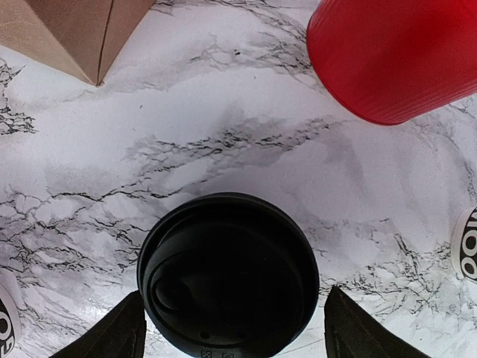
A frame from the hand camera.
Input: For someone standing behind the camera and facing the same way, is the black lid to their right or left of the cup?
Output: left
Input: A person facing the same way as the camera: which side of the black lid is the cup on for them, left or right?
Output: right
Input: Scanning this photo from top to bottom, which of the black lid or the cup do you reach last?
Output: the black lid
